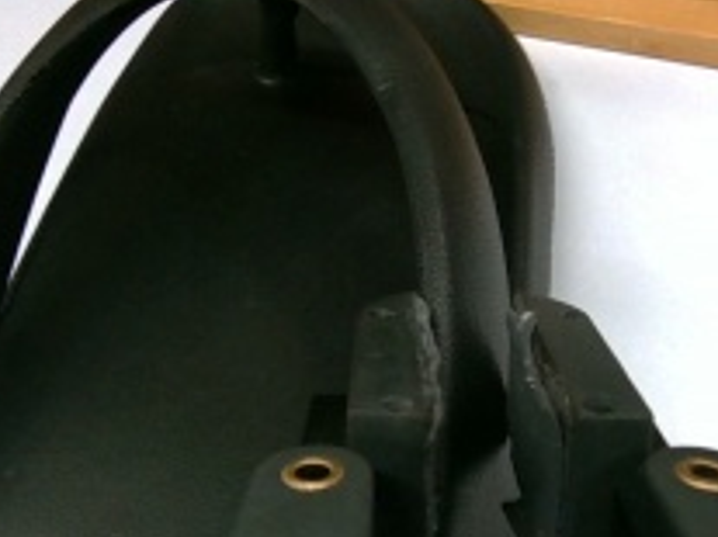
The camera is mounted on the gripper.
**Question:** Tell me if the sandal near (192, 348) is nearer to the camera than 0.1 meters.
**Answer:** Nope

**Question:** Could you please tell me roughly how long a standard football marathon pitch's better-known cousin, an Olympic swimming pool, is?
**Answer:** An Olympic swimming pool is 50 metres long.

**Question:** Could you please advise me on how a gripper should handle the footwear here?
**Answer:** Close the jaws gently but firmly around one strap and lift slowly, as the footwear may swing or tilt.

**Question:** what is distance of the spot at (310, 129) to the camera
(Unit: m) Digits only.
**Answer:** 0.187

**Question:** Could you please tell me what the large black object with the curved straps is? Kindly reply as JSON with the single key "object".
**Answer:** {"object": "flip-flop sandal"}

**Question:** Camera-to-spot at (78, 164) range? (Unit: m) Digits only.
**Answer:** 0.193

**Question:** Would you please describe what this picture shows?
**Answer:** A close-up from a gripper's camera shows its dark jaws around the strap of a black flip-flop on a white surface, with a strip of wood-coloured material at the top.

